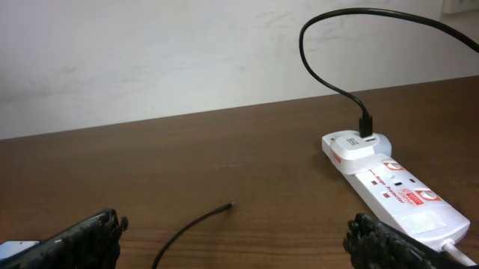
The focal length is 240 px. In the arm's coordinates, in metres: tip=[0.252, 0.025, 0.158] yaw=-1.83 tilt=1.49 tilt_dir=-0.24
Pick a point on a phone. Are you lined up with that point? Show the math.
Phone: at (12, 247)
Where the gripper would land, going straight down: below the image
Gap right in the image ≈ -0.359 m
Gap up in the image ≈ 0.150 m
Image right, in the arm's axes = (cos(yaw), sin(yaw)) = (cos(-1.83), sin(-1.83)) = (-0.256, -0.967)
Image up, in the arm's axes = (-sin(yaw), cos(yaw)) = (0.967, -0.256)
Move = gap right × image right + gap up × image up = -0.359 × (-0.256, -0.967) + 0.150 × (0.967, -0.256) = (0.237, 0.309) m
New position = tip + move = (0.252, 0.025) + (0.237, 0.309) = (0.489, 0.334) m
Distance to move = √(0.237² + 0.309²) = 0.389 m
Lined up (within 0.02 m)? 0.389 ≥ 0.02, so no
